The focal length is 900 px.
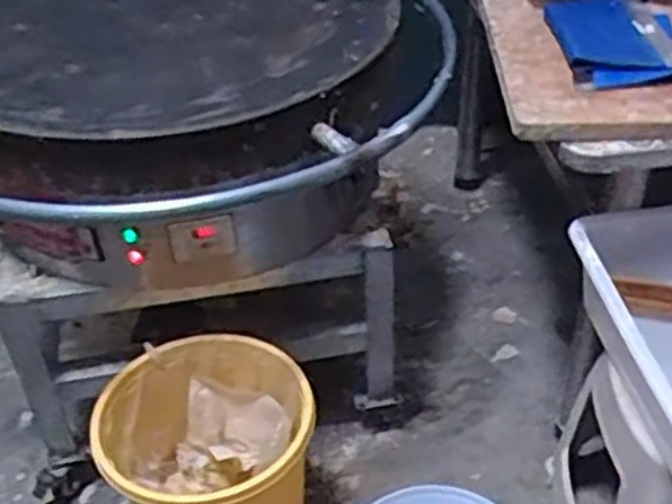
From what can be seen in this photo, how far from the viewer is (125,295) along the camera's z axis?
1129mm

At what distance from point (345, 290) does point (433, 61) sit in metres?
0.51

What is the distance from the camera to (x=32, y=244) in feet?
3.79

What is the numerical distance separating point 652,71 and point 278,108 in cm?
40.8

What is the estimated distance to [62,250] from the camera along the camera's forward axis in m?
1.11

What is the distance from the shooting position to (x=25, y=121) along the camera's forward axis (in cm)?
98.8

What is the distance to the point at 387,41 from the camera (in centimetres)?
106.1

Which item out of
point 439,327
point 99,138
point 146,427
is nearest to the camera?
point 99,138

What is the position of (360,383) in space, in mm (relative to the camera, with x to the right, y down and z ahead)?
(38, 200, 1351)

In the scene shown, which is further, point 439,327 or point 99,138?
point 439,327

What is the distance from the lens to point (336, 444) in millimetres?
1343

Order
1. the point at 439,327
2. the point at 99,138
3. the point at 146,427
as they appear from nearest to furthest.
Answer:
the point at 99,138, the point at 146,427, the point at 439,327

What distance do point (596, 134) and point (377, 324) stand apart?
0.42 metres

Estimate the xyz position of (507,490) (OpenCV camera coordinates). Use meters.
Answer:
(0.244, 0.340, 1.249)

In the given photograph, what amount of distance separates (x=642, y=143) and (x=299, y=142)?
36.2cm

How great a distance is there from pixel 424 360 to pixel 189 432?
1.490 ft

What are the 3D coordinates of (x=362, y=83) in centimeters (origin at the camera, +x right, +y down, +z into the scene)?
(3.2, -18.7, 102.2)

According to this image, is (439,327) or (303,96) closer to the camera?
(303,96)

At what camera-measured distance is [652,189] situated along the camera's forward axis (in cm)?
103.6

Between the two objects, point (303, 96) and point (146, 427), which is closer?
point (303, 96)

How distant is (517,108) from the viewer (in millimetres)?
948

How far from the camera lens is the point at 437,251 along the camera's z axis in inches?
66.79

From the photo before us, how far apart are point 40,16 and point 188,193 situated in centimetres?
43.3
